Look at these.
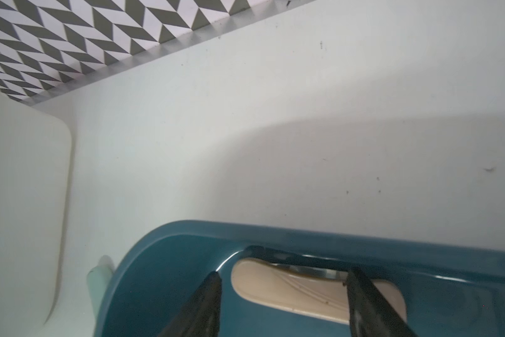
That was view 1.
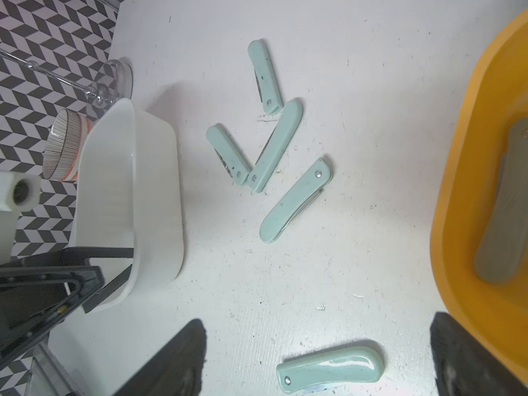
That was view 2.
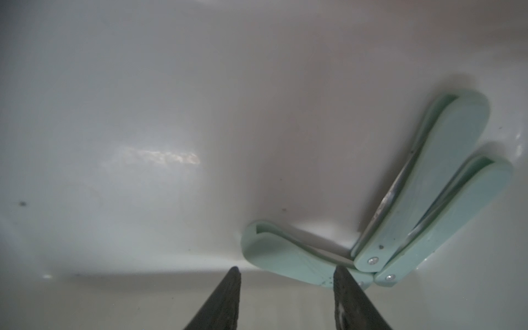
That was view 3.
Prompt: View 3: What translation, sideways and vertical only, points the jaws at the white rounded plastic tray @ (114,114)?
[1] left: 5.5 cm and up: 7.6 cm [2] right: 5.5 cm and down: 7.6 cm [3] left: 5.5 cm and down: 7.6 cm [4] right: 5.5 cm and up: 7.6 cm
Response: [1] left: 5.5 cm and up: 7.6 cm

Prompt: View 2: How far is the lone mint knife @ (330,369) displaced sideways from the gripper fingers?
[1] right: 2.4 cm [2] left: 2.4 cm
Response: [1] right: 2.4 cm

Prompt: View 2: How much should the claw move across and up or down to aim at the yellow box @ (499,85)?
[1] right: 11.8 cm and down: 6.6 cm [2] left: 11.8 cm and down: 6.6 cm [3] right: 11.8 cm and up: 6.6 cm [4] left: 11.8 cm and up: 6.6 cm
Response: [3] right: 11.8 cm and up: 6.6 cm

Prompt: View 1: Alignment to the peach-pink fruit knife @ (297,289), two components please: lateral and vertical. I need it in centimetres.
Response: right: 1.2 cm and down: 1.4 cm

